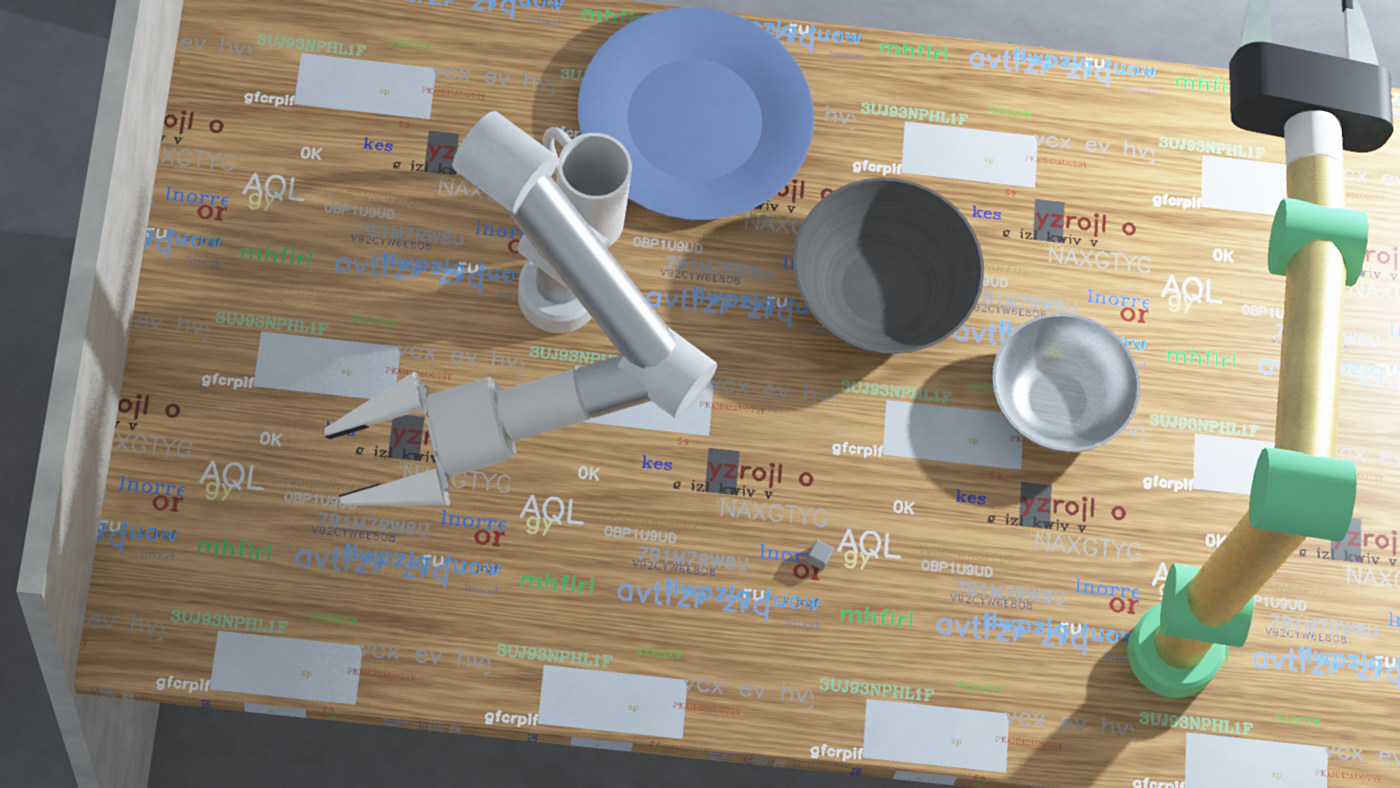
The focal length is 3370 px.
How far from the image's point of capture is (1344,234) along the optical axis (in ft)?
8.91

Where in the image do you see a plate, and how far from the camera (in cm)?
[700, 111], 316.5 cm

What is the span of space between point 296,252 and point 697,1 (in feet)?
2.56

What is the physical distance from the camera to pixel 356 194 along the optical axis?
3107 millimetres

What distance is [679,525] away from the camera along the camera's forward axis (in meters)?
3.01

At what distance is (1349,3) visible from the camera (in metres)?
2.88

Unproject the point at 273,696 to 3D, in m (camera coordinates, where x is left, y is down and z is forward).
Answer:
(0.369, 0.262, 2.921)

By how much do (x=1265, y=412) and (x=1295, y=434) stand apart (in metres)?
0.53

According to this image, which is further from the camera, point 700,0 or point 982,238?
point 700,0

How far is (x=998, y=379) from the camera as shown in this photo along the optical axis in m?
3.06

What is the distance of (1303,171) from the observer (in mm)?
2756

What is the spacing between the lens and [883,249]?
312.7 centimetres

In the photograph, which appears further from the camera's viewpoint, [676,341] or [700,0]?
[700,0]

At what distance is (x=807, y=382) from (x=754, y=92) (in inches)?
11.64

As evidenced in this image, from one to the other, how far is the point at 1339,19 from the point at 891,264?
76.7cm

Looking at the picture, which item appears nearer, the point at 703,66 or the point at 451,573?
the point at 451,573

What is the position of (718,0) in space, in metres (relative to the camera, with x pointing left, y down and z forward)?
(-0.020, -0.431, 3.695)

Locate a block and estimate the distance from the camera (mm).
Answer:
(819, 554), 2995 mm

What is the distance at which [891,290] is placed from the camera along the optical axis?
3.11 metres
